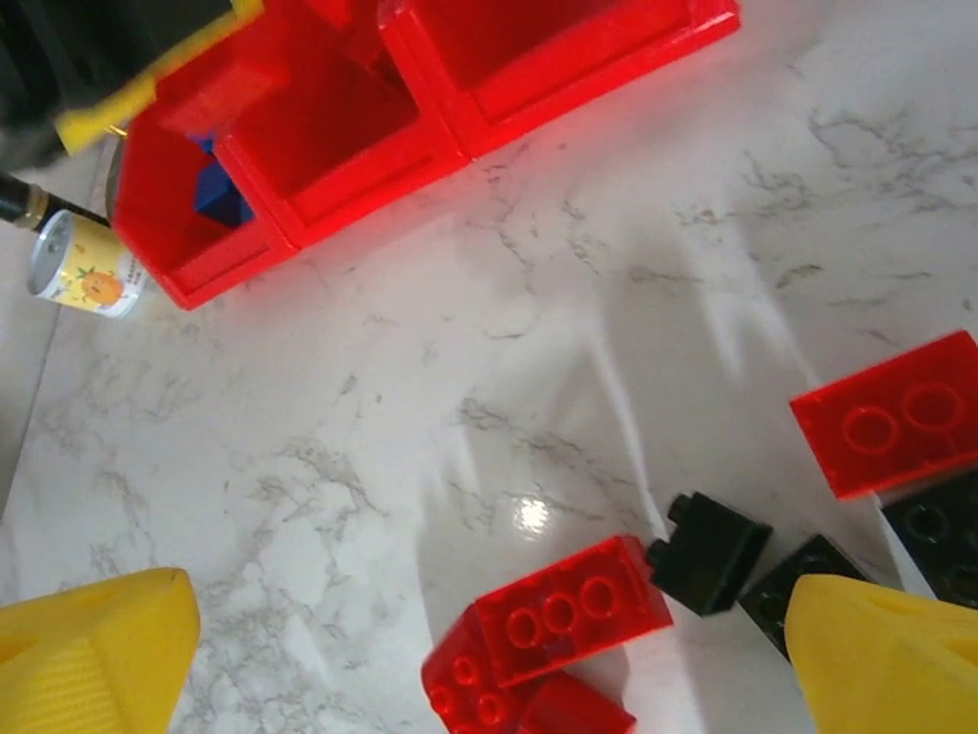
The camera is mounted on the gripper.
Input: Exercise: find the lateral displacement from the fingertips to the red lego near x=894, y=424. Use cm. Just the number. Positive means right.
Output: +11.1
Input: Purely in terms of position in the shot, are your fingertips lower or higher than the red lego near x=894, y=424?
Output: lower
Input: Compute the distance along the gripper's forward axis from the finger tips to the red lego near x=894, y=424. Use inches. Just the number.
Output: 2.9
